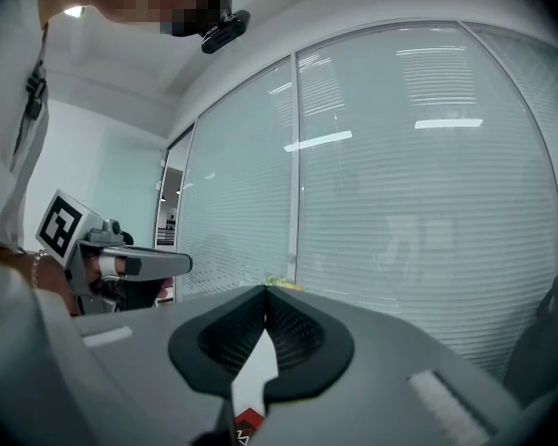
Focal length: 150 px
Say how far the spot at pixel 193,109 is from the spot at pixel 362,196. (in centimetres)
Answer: approximately 193 centimetres
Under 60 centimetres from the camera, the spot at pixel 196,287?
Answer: nope
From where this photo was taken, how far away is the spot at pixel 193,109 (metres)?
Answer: approximately 1.31 metres
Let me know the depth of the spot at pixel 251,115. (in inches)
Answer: approximately 30 inches
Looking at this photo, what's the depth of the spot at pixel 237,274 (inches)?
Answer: approximately 28 inches
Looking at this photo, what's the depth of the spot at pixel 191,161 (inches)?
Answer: approximately 44 inches
